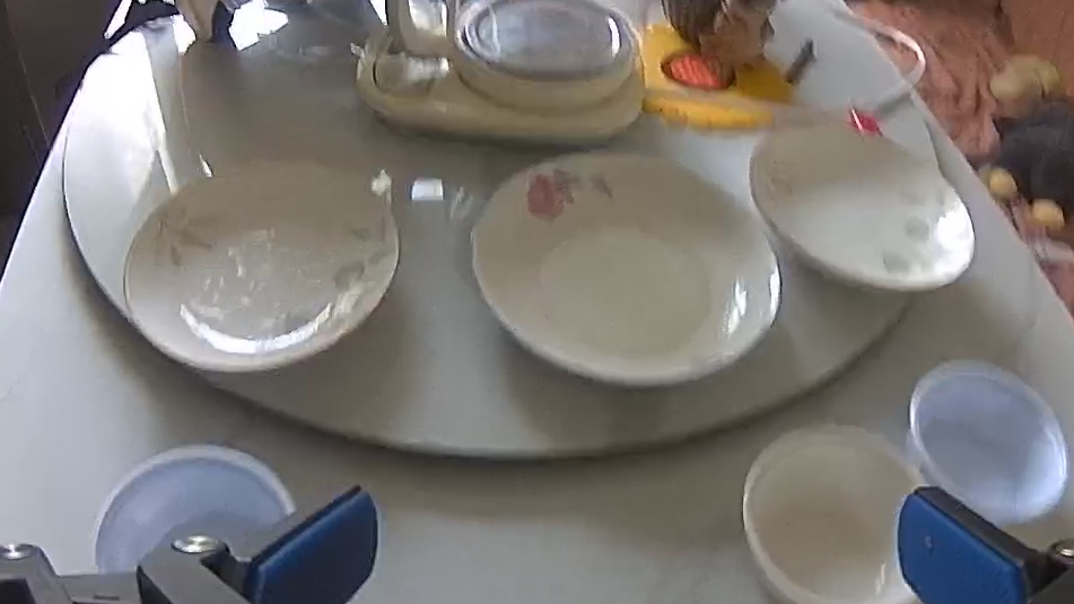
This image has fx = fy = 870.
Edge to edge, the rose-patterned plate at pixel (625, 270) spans 20.9 cm.
